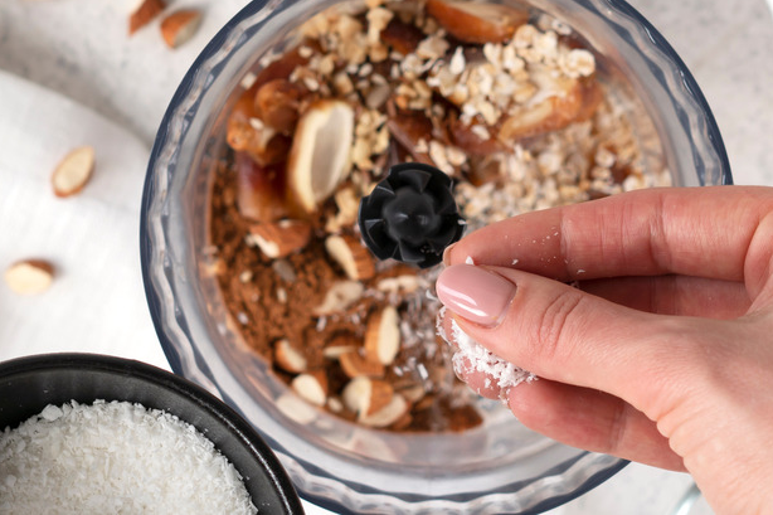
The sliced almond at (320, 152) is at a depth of 24.5 cm.
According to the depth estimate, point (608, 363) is 18.4 cm from the camera.
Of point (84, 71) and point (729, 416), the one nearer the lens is point (729, 416).
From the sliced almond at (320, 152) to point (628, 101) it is 6.4 cm.
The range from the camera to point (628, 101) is 25.0 cm.
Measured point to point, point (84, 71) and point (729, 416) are 16.2 cm apart.
